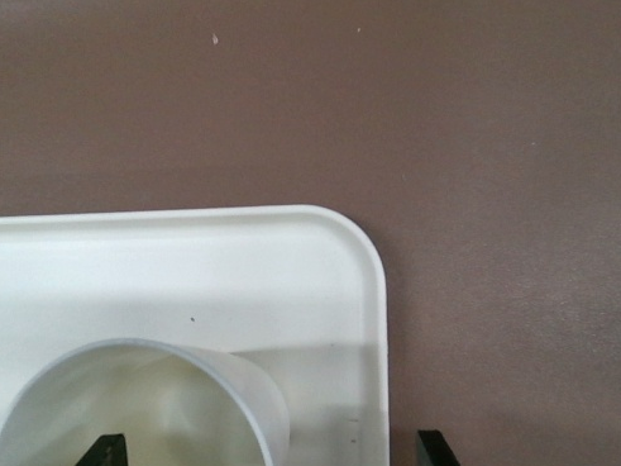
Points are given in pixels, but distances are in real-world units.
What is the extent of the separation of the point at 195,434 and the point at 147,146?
0.420 ft

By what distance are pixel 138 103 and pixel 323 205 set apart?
3.90 inches

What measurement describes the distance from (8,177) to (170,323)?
108mm

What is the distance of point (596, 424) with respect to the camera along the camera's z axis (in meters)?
0.183

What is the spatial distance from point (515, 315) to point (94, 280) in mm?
178

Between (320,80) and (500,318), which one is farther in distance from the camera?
(320,80)

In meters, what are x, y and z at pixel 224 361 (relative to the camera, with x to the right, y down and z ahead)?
(-0.031, 0.046, 0.171)

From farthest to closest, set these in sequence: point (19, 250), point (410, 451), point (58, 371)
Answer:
point (19, 250), point (410, 451), point (58, 371)

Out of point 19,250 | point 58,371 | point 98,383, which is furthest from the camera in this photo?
point 19,250

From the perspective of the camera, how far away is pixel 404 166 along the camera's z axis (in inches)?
8.22

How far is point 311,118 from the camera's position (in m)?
0.217

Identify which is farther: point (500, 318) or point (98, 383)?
point (500, 318)

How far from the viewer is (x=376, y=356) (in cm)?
19.0

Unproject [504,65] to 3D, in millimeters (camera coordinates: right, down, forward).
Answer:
(82, -71, 211)

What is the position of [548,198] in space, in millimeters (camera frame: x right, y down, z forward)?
(96, -14, 200)

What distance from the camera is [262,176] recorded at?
0.706 ft

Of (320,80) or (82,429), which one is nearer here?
(82,429)

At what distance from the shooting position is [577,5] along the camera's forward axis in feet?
0.694

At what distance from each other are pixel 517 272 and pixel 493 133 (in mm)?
59

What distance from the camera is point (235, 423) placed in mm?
194

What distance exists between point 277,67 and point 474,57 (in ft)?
0.280

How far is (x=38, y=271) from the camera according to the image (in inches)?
8.52

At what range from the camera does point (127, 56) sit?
23.2cm
